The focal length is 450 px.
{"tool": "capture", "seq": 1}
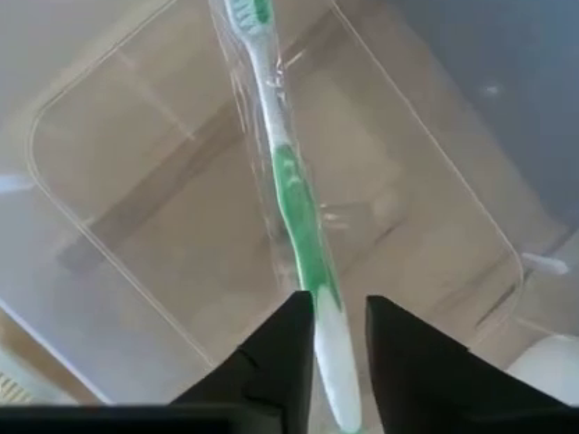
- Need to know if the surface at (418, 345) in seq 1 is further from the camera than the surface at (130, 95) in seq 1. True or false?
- False
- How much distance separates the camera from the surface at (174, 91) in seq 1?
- Around 19.1 centimetres
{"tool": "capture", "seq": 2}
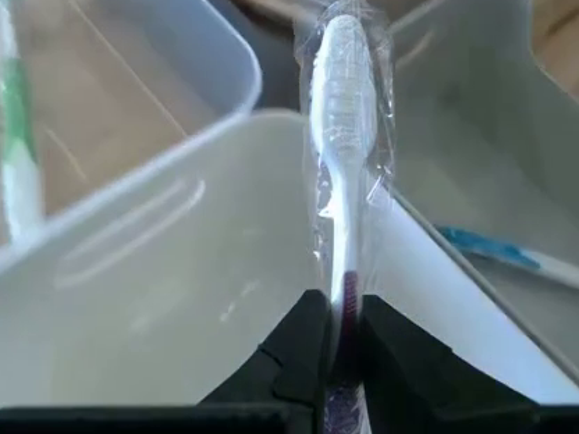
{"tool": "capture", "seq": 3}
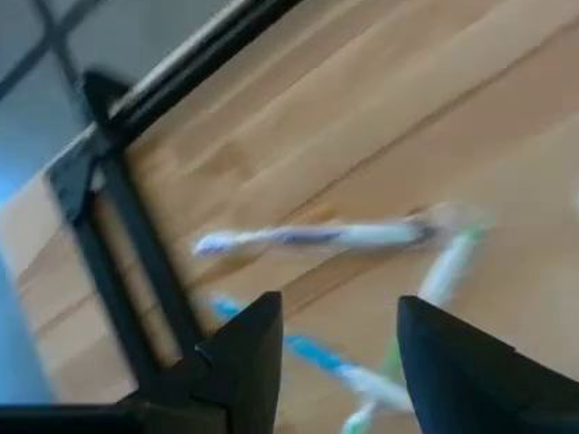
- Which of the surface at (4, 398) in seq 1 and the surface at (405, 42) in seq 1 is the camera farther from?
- The surface at (405, 42) in seq 1
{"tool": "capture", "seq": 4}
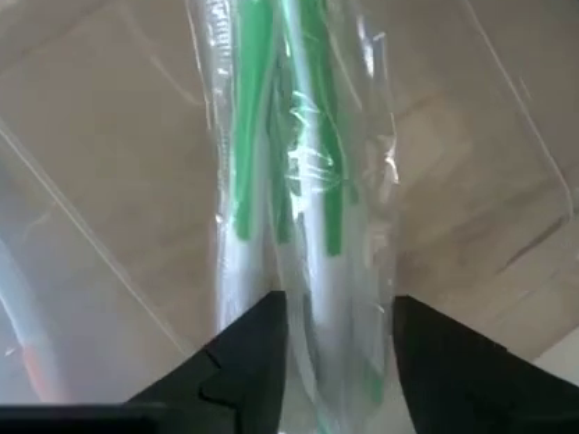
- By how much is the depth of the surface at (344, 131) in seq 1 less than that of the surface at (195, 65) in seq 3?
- 17.6 centimetres
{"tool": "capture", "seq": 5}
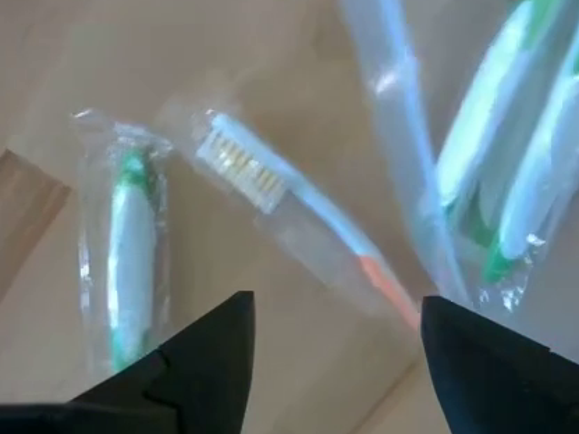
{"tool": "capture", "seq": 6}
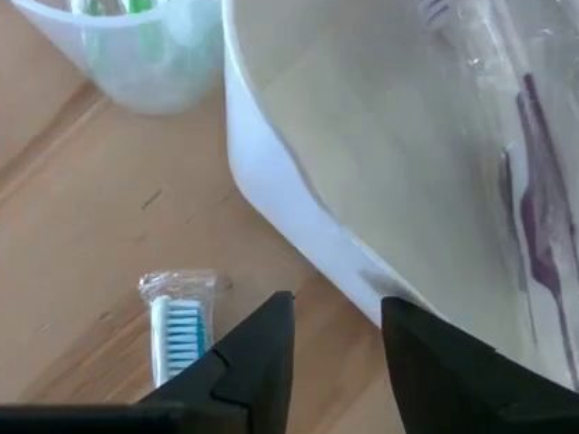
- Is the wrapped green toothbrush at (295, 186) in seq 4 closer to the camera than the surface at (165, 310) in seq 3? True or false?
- True
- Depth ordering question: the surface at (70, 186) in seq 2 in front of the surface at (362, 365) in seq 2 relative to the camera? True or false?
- False
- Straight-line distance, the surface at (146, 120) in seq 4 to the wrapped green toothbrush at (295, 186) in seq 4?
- Around 4.2 centimetres
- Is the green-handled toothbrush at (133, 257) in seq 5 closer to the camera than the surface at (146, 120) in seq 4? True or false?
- False
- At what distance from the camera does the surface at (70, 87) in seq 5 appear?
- Around 13.3 centimetres
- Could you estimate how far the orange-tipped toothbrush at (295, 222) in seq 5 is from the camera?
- Around 15.3 centimetres
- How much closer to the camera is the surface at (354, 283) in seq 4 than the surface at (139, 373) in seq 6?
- 3.0 centimetres
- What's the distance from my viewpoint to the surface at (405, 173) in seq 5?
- Around 15.1 centimetres
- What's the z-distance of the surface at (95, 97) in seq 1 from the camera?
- Around 18.5 centimetres
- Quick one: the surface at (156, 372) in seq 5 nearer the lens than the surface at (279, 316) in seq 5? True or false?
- True
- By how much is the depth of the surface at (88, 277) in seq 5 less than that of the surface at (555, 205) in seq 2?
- 16.8 centimetres
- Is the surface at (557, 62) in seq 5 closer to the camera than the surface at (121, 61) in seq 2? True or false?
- True
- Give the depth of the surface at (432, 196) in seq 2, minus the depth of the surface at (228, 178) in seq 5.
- 15.3 centimetres
